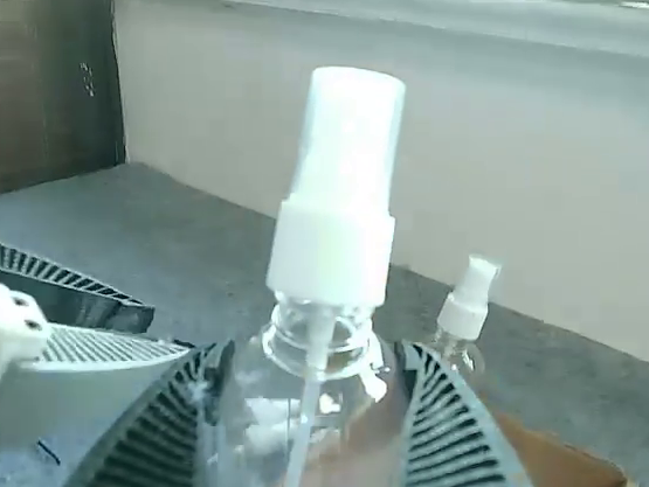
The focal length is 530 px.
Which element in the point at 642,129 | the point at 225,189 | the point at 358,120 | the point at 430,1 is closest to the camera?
the point at 358,120

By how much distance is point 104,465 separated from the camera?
0.262ft

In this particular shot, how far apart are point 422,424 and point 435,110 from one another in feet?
1.388

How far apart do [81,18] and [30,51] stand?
0.077m

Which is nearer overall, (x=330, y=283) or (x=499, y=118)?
(x=330, y=283)

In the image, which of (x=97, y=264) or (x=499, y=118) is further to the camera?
(x=97, y=264)

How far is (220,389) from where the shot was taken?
107 millimetres

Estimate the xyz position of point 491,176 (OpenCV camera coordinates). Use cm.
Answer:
(14.9, -5.9, 46.9)

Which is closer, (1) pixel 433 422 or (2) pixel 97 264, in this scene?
(1) pixel 433 422

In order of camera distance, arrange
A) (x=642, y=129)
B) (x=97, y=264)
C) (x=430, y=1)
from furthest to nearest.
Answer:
(x=97, y=264)
(x=430, y=1)
(x=642, y=129)

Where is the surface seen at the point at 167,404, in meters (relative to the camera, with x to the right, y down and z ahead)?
(-0.029, 0.030, 0.097)

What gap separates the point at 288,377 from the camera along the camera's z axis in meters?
0.104

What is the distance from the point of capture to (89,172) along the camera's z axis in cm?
73.0

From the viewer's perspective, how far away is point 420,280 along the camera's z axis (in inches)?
21.06

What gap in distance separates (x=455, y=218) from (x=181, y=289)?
267 mm

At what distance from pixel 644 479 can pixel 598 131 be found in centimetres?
24.9

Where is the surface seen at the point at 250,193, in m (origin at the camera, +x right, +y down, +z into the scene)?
(-0.092, -0.063, 0.657)

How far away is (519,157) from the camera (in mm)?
449

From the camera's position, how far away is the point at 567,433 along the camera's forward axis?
36.4 centimetres

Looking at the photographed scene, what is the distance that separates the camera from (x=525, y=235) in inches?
18.45

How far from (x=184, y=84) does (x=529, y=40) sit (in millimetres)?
428

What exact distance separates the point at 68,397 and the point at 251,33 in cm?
51.7

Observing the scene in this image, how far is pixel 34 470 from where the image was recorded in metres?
0.312
